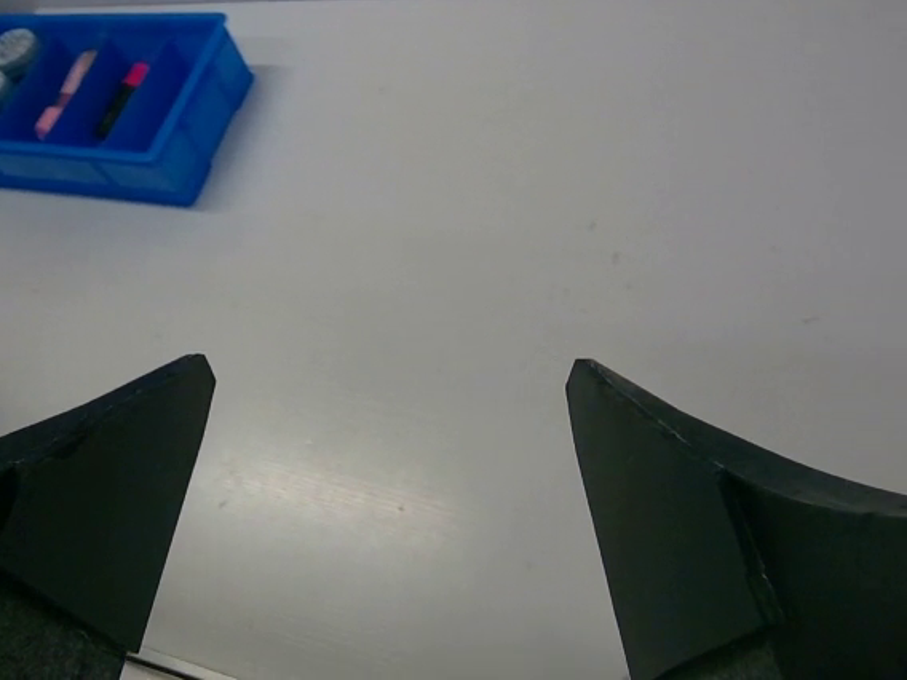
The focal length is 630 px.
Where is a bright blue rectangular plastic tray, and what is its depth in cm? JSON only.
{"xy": [160, 146], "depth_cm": 58.4}
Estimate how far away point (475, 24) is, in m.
0.686
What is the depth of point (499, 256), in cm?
54.6
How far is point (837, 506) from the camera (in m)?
0.063
